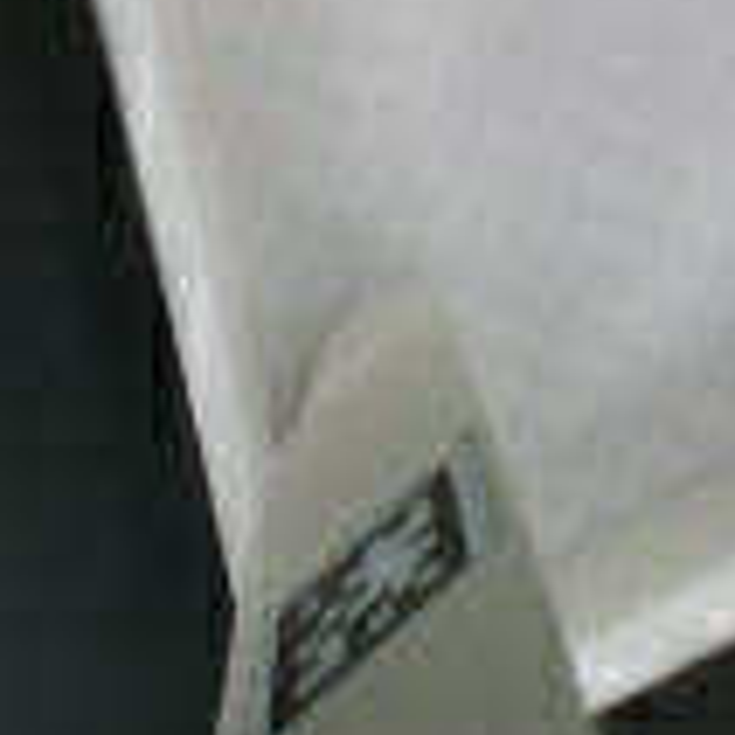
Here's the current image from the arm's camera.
Estimate the distance between the camera and the point at x=398, y=58. [mm]

181 millimeters.

From this vantage point, how far off is the point at x=149, y=260 in mm?

Close to 188 millimeters.

Estimate depth: the point at x=696, y=578. [mm]

Its depth is about 168 millimeters.

Give me the range from the camera to the point at x=447, y=100. [mm]

Around 182 millimeters.

Length of the straight line joining the point at x=606, y=558 and the point at x=447, y=100 in mm?

Just about 52 millimeters.

Measure the straight-line distance from the point at x=544, y=724 to the point at x=696, y=578. [mm]

My estimate is 97 millimeters.

Any idea how far the point at x=149, y=260 is from the point at x=398, y=58 in mm?

Just about 46 millimeters.

distance from camera to the point at x=364, y=509 in mm?

Roughly 118 millimeters.

